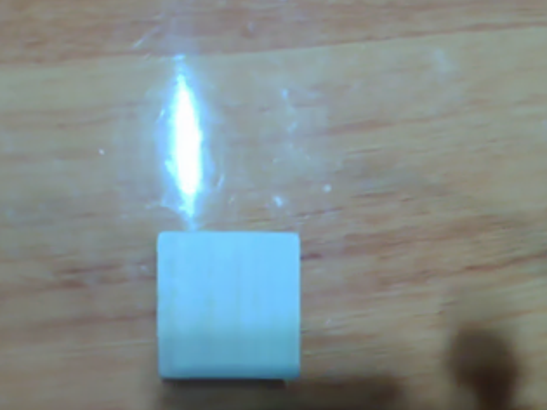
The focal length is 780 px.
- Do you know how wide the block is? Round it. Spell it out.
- five centimetres
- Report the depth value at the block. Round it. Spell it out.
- twenty-seven centimetres
